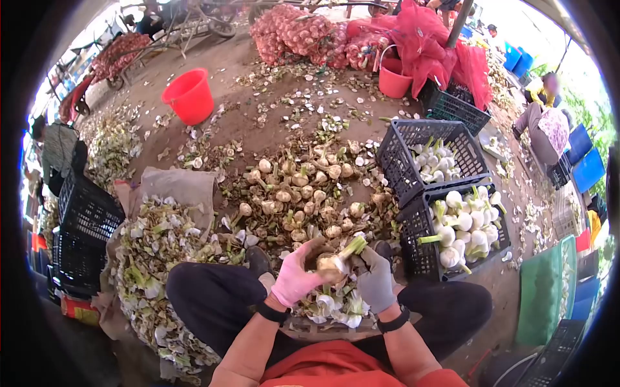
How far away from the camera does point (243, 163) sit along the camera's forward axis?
2.839 feet

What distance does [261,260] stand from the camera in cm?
65.6

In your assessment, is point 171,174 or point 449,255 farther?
point 171,174

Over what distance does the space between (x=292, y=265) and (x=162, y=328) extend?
69.2 centimetres

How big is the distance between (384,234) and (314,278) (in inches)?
20.43

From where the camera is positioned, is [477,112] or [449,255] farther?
[477,112]

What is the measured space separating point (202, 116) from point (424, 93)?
1416 mm

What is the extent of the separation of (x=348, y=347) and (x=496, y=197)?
2.505ft

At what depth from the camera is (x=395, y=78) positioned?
0.978m

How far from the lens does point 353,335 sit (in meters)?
0.429

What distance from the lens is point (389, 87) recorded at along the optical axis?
1.041 meters

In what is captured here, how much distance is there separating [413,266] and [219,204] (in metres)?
0.833

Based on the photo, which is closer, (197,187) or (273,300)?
(273,300)

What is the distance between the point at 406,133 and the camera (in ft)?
2.472

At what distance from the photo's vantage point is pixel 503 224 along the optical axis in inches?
22.17

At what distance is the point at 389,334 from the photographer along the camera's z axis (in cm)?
27.7

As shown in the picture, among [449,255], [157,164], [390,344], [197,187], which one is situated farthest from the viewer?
[157,164]

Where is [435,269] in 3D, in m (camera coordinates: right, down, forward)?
(0.350, 0.241, 0.503)

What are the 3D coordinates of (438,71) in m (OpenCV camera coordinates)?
(0.645, -0.658, 0.804)

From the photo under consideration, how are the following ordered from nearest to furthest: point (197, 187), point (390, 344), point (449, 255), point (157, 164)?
point (390, 344)
point (449, 255)
point (197, 187)
point (157, 164)

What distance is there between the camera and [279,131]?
94.7 centimetres

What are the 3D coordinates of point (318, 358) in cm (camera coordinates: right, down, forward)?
(-0.5, 30.6, 26.5)

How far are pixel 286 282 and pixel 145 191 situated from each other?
962 millimetres
